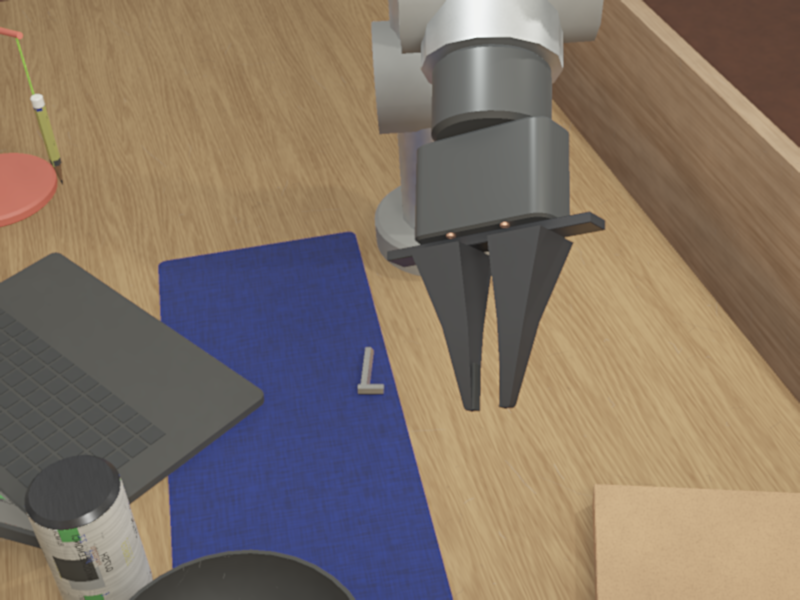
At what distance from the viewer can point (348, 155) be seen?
1303mm

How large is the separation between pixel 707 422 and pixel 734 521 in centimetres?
12.7

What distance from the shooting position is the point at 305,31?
153.5 cm

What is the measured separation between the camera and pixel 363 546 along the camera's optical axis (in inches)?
34.91

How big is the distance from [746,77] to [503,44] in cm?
246.5

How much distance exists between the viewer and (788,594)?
0.81m

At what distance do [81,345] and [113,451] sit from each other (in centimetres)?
14.4

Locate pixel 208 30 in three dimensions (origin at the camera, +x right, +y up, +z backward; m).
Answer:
(-0.259, 0.364, -1.552)

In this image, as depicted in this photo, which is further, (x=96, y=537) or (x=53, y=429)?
(x=53, y=429)

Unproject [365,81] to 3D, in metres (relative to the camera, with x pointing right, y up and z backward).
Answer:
(-0.043, 0.271, -1.426)

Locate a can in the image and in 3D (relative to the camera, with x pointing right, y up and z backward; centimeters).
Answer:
(87, 530), at (-21.1, -15.6, -77.5)

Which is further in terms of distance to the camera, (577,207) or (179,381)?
(577,207)

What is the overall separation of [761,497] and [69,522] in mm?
507

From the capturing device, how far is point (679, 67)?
114.8 centimetres

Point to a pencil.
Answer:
[47,134]

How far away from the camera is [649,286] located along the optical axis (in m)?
1.10

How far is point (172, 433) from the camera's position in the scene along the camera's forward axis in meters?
0.97

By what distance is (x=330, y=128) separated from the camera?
134.9 cm

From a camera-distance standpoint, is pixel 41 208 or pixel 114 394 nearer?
pixel 114 394
